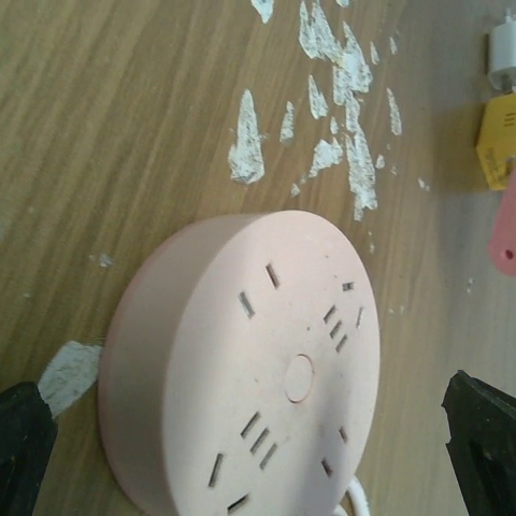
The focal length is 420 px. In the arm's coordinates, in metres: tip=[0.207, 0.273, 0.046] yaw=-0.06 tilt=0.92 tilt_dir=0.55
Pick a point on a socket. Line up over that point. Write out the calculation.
Socket: pixel (238, 382)
Where the gripper would land: (223, 397)
Gap right in the picture ≈ 0.005 m
Gap up in the picture ≈ 0.002 m
Picture right, in the arm's axes = (cos(yaw), sin(yaw)) = (cos(-0.06), sin(-0.06)) = (0.998, -0.060)
Picture up, in the arm's axes = (-sin(yaw), cos(yaw)) = (0.060, 0.998)
Move = gap right × picture right + gap up × picture up = 0.005 × (0.998, -0.060) + 0.002 × (0.060, 0.998) = (0.005, 0.002) m
Target = tip + move = (0.207, 0.273) + (0.005, 0.002) = (0.212, 0.275) m
Length of the move = √(0.005² + 0.002²) = 0.005 m
Lined up to begin with (within 0.02 m)? 0.005 < 0.02, so yes
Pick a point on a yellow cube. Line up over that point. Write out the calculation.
Yellow cube: pixel (507, 112)
Where the gripper would land: (223, 397)
Gap right in the picture ≈ 0.337 m
Gap up in the picture ≈ 0.161 m
Picture right, in the arm's axes = (cos(yaw), sin(yaw)) = (cos(-0.06), sin(-0.06)) = (0.998, -0.060)
Picture up, in the arm's axes = (-sin(yaw), cos(yaw)) = (0.060, 0.998)
Move = gap right × picture right + gap up × picture up = 0.337 × (0.998, -0.060) + 0.161 × (0.060, 0.998) = (0.346, 0.140) m
Target = tip + move = (0.207, 0.273) + (0.346, 0.140) = (0.553, 0.413) m
Length of the move = √(0.346² + 0.140²) = 0.373 m
Lined up to begin with (within 0.02 m)? 0.373 ≥ 0.02, so no
